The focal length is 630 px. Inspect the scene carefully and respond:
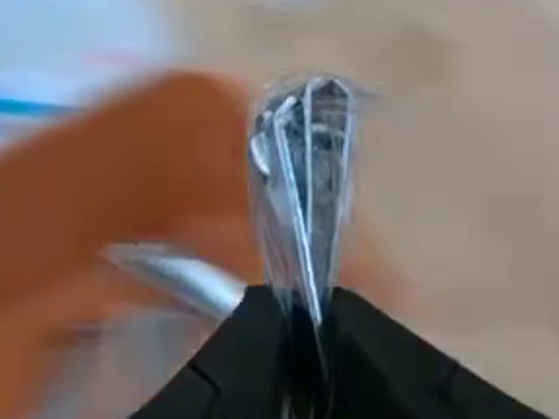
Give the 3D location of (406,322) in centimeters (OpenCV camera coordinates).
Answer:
(4.9, 4.4, 25.3)

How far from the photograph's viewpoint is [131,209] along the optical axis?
263 millimetres

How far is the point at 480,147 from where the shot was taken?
296 mm

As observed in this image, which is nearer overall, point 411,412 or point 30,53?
point 411,412

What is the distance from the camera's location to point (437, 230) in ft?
0.900

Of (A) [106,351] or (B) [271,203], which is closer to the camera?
(B) [271,203]

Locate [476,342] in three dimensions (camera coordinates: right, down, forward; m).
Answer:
(0.074, 0.050, 0.244)

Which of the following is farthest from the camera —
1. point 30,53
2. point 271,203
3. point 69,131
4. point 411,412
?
point 30,53

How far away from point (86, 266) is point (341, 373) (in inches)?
8.09

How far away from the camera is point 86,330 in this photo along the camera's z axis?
26.2 cm

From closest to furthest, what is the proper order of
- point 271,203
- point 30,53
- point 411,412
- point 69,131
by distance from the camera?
point 411,412 → point 271,203 → point 69,131 → point 30,53

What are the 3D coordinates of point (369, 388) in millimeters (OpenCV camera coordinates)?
(11, 21, 77)

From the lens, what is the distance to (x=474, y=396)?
0.068 meters

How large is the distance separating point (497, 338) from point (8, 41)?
0.285 m

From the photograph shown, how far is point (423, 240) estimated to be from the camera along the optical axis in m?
0.272

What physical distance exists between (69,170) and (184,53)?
152mm

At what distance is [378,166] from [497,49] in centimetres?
9.5

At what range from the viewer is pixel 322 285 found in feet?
0.314

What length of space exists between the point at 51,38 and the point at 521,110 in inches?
9.76

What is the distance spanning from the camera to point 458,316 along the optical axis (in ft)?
0.822

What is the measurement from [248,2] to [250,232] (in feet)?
0.562

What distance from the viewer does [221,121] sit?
24.1 cm

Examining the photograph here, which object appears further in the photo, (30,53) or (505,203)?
(30,53)
